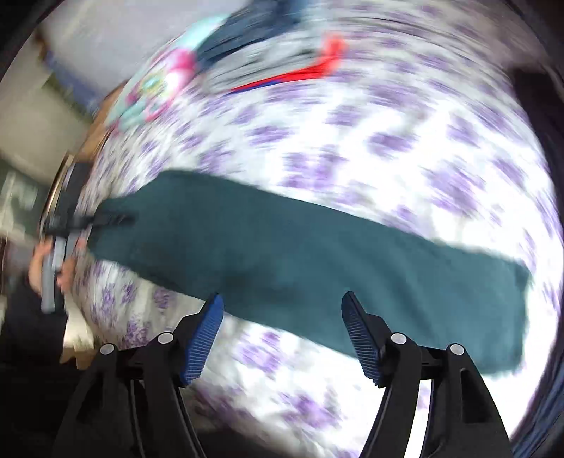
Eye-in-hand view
Depth reading at the spot at <134, 155>? A rough figure will do. Answer: Maybe 44 cm.
Can you estimate how far the spot at <379, 270> is from the spot at <445, 341>? A rough figure will do. Answer: It's about 8 cm.
If I'm looking through this camera, how far away is the spot at <278, 139>? A rough figure will do. Answer: Its depth is about 25 cm.
Need depth of the spot at <445, 341> from the camera. A rough figure will do. Answer: That's 12 cm.
The spot at <288, 408> is how far from the camera? A rough figure will do. Answer: 15 cm.
please estimate depth for the spot at <151, 383>
A rough figure will do. Answer: Somewhere near 5 cm.
So how far is the spot at <134, 155> from the spot at <160, 221>? A rough figure will do. Answer: Around 32 cm, point to point.
